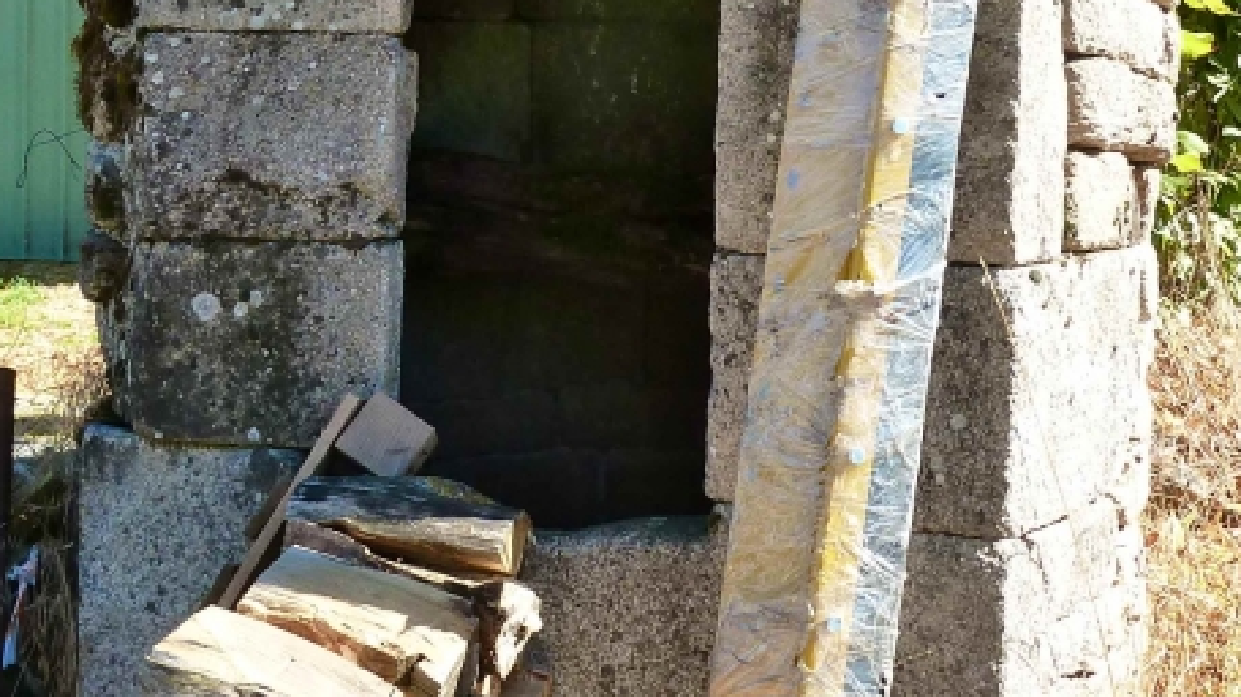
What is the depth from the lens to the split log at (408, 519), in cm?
315.4
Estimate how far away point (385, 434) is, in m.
3.402
